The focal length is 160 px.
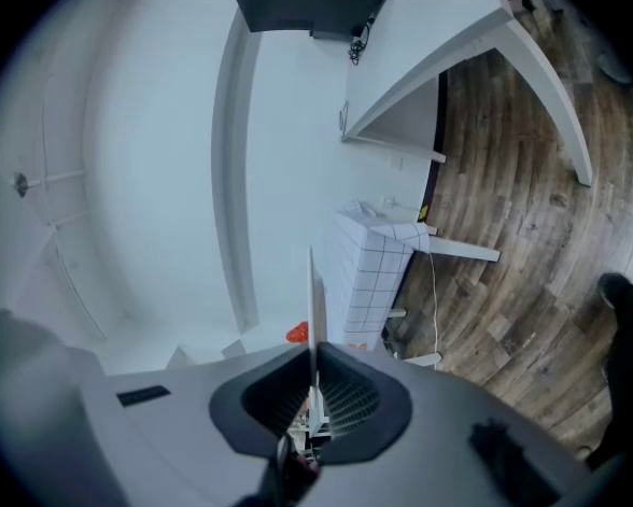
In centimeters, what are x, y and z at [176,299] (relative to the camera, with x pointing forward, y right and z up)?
(110.7, -120.6, -38.6)

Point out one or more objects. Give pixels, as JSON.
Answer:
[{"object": "plate", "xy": [313, 299]}]

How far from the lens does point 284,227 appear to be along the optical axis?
41.59 inches

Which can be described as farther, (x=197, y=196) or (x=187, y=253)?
(x=187, y=253)

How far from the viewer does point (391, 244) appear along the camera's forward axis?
44.0 centimetres

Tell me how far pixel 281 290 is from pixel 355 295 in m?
0.89

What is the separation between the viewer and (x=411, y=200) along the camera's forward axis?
1.02 m

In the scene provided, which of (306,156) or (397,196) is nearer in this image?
(306,156)

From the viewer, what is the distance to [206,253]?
3.125 ft

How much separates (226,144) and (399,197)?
3.797 ft

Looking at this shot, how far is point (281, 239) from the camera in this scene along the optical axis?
1089 millimetres

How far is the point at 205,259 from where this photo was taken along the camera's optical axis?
972 mm

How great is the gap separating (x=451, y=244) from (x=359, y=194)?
65.0cm

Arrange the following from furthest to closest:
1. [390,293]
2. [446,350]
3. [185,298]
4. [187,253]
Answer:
[185,298], [187,253], [446,350], [390,293]

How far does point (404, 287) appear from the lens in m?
1.29

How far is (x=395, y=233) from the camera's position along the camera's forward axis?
407 mm

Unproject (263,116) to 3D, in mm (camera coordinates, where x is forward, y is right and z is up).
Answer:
(768, -308, 798)

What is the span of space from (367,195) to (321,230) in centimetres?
38.1
